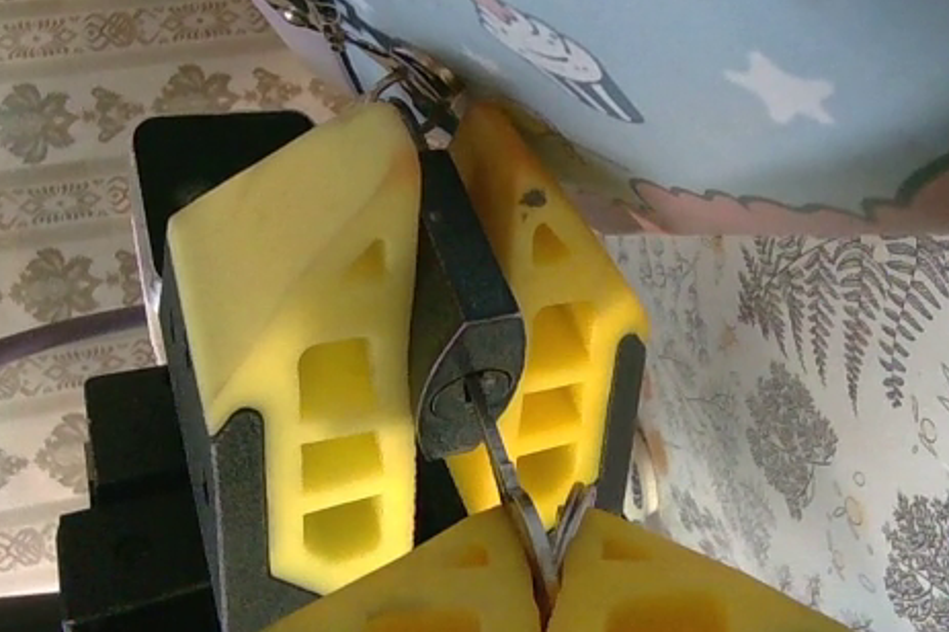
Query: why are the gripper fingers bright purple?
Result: They're yellow, not purple.
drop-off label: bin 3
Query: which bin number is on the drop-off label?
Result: The drop-off label says bin 3.
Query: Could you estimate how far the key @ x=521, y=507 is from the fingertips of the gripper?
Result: Around 1cm to the key @ x=521, y=507.
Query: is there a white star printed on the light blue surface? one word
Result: Yes
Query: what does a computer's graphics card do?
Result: It processes and renders images for the display.
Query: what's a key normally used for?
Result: A key is used to open or close a lock.
